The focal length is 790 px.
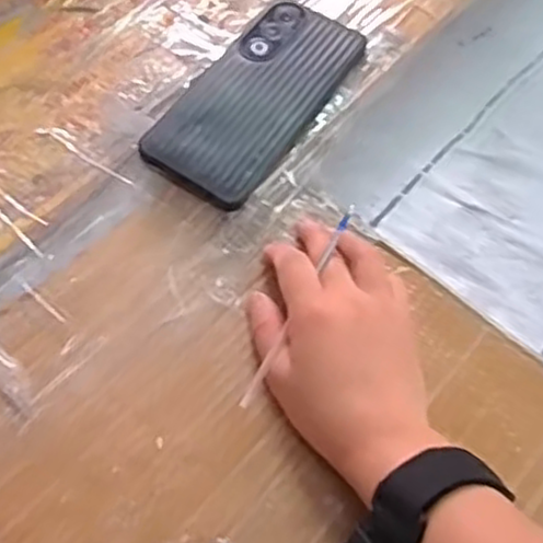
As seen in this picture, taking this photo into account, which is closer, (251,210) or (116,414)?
(116,414)

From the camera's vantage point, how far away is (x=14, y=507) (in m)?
0.417

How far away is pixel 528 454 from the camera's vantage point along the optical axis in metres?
0.432

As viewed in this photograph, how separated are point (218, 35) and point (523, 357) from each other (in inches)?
11.97

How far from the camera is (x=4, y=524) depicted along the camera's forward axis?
413 millimetres

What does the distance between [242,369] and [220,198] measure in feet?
0.339

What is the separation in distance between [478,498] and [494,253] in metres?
0.215

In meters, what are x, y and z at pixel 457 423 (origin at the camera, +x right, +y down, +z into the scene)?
(0.098, 0.078, 0.441)

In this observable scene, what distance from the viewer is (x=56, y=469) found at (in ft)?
1.393

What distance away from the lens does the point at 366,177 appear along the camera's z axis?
1.805 feet

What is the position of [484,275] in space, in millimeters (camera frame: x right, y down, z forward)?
(137, 0, 519)

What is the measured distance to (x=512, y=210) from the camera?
545 mm

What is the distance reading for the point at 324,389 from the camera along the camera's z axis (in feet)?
1.342

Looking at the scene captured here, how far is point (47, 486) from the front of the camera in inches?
16.57

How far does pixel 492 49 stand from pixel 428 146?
120 mm

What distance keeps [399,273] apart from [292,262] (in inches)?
2.93

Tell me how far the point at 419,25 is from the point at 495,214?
146 mm

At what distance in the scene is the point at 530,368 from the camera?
452 millimetres

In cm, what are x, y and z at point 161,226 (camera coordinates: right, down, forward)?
(-6.7, -2.9, 48.2)
